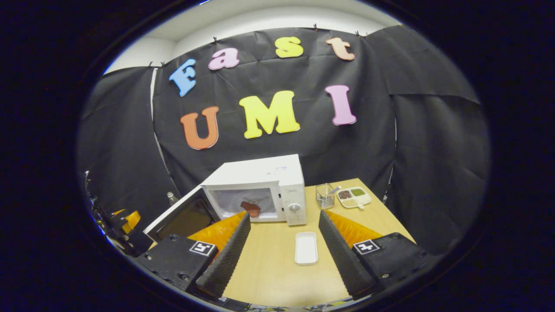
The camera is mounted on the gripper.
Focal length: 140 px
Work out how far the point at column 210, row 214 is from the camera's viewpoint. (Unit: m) Roughly 0.496m from the viewpoint.
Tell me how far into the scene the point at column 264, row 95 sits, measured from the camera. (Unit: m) 0.794m or so.
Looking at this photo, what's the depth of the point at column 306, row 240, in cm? Around 40.9cm.
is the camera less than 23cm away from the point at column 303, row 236 no
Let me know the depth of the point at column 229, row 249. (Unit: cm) The depth is 7.4cm.
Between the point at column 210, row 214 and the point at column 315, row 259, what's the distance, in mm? ~454mm
